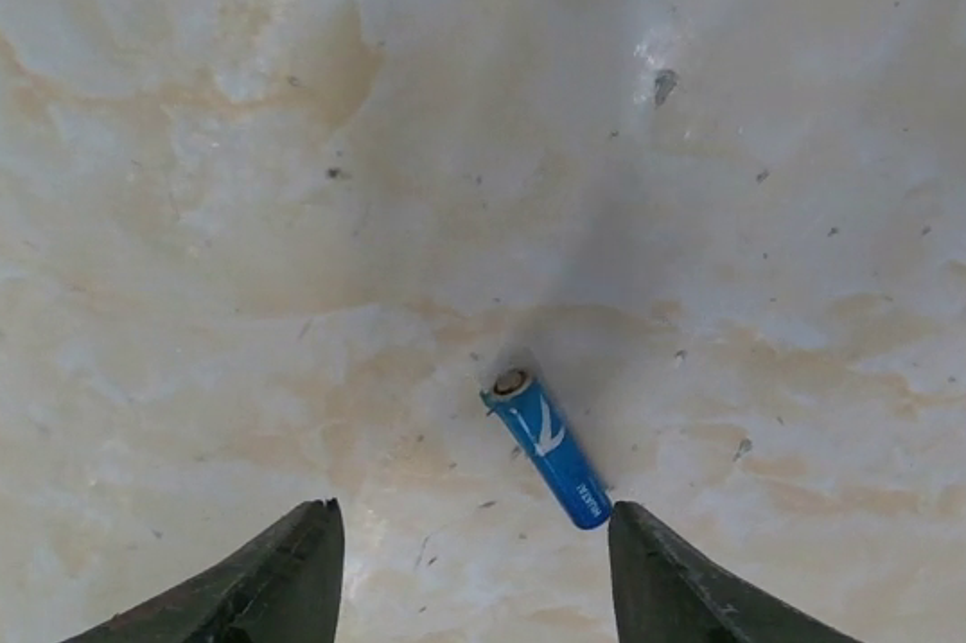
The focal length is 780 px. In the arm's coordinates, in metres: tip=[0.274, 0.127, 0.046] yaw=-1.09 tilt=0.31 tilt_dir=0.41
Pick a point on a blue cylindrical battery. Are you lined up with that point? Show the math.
Blue cylindrical battery: at (514, 397)
Where the gripper would land: (468, 426)
Error right in the image ≈ 0.010 m
Error up in the image ≈ 0.012 m
Image right, in the arm's axes = (cos(yaw), sin(yaw)) = (cos(-1.09), sin(-1.09)) = (0.462, -0.887)
Image up, in the arm's axes = (-sin(yaw), cos(yaw)) = (0.887, 0.462)
Move = error right × image right + error up × image up = 0.010 × (0.462, -0.887) + 0.012 × (0.887, 0.462) = (0.015, -0.003) m
New position = tip + move = (0.274, 0.127) + (0.015, -0.003) = (0.289, 0.124) m
Distance to move = √(0.015² + (-0.003)²) = 0.015 m
Lined up (within 0.02 m)? 0.015 < 0.02, so yes
